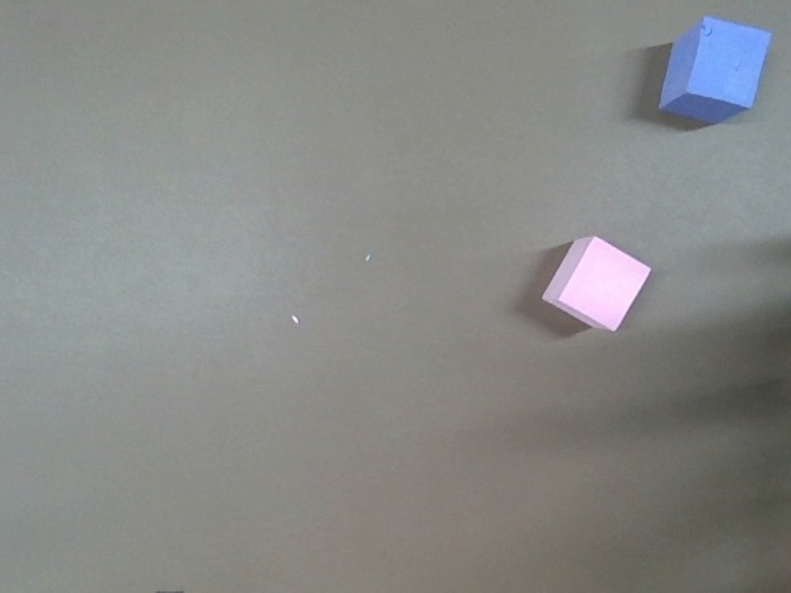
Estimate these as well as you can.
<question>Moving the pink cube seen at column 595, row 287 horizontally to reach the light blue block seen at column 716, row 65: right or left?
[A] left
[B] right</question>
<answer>B</answer>
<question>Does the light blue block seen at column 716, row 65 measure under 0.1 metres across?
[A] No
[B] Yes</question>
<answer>B</answer>
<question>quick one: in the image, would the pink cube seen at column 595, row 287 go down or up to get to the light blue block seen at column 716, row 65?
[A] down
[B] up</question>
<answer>B</answer>
